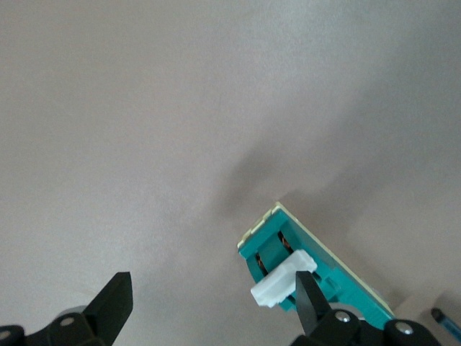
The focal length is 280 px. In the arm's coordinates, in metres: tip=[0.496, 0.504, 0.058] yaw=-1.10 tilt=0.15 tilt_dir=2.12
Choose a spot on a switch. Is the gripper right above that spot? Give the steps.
Switch: pixel (325, 277)
Going straight down, the gripper lands at: (228, 240)
Gap right in the picture ≈ 0.066 m
Gap up in the picture ≈ -0.004 m
Picture right, in the arm's axes = (cos(yaw), sin(yaw)) = (cos(-1.10), sin(-1.10)) = (0.454, -0.891)
Picture up, in the arm's axes = (-sin(yaw), cos(yaw)) = (0.891, 0.454)
Move = gap right × picture right + gap up × picture up = 0.066 × (0.454, -0.891) + (-0.004) × (0.891, 0.454) = (0.026, -0.061) m
Target = tip + move = (0.496, 0.504) + (0.026, -0.061) = (0.522, 0.443) m
Length of the move = √(0.026² + (-0.061)²) = 0.066 m
Lined up (within 0.02 m)? 0.066 ≥ 0.02, so no
